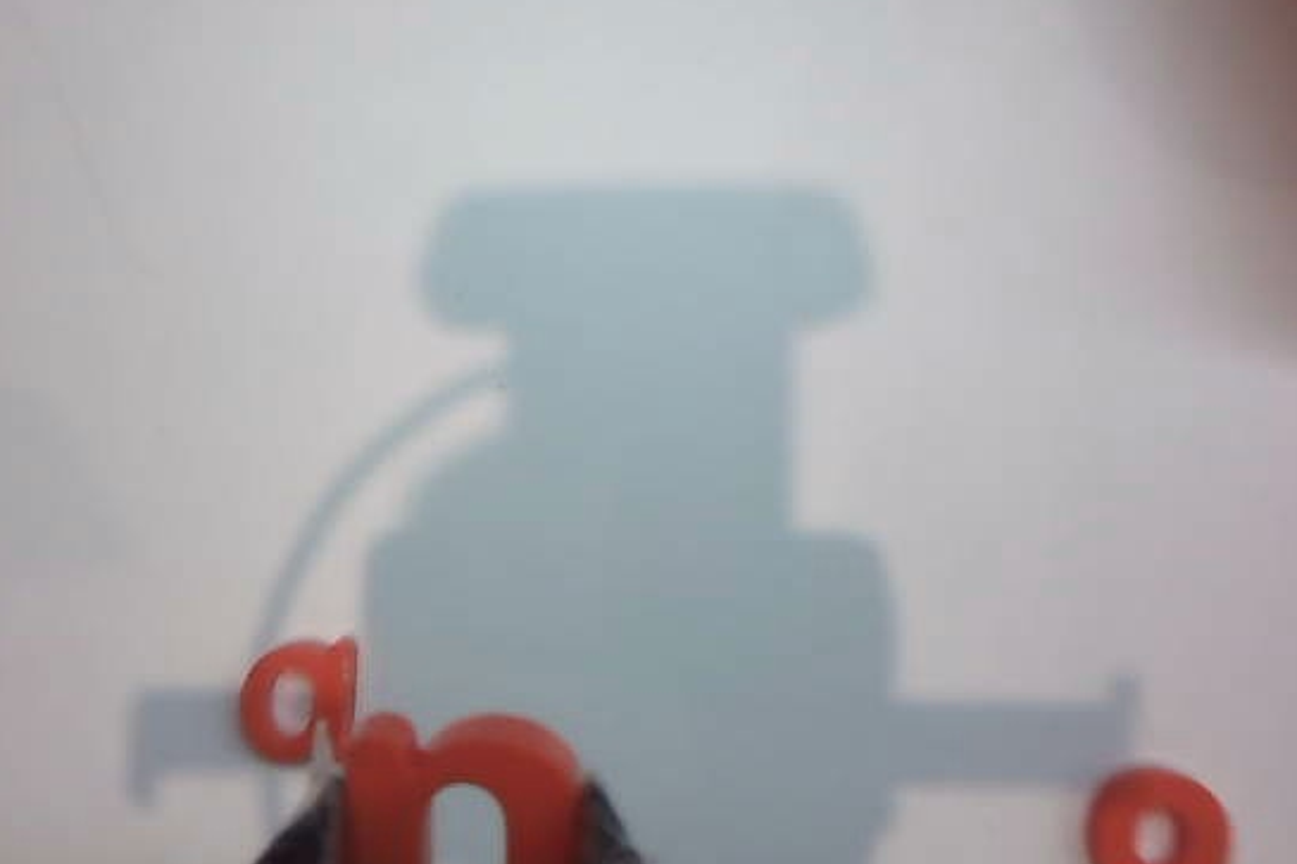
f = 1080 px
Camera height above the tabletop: 209 millimetres
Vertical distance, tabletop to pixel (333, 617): 0 millimetres
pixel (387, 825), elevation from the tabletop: 111 millimetres
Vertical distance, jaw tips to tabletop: 112 millimetres
